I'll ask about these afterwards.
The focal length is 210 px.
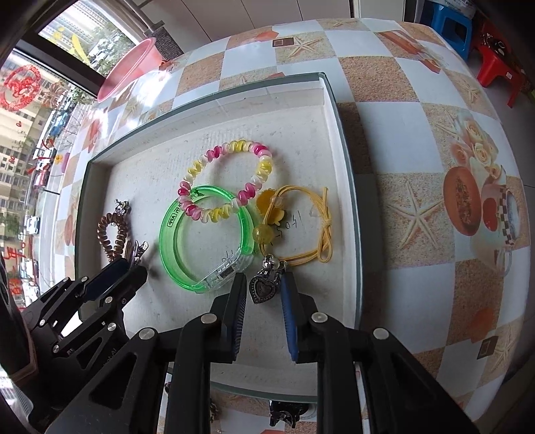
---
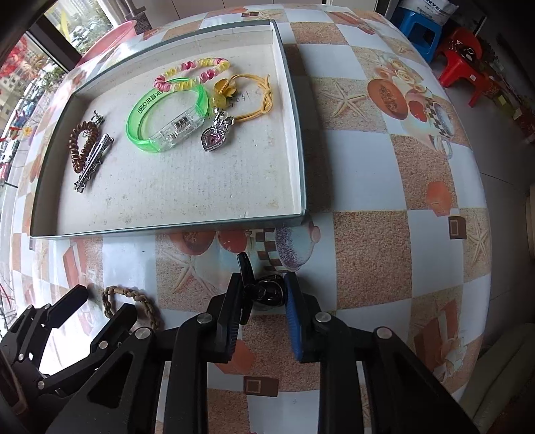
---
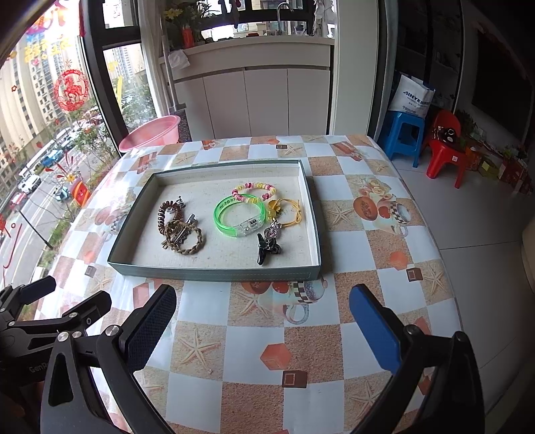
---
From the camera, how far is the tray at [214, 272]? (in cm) 22.5 cm
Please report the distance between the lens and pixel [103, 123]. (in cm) 84.1 cm
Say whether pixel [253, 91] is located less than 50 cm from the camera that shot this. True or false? False
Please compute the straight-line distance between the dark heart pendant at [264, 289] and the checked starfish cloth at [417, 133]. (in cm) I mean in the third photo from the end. 16.5 cm
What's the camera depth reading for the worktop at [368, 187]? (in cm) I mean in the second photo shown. 13.2 cm
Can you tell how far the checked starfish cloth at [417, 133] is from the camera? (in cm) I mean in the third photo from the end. 11.3 cm
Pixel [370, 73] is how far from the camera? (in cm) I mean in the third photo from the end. 12.9 cm
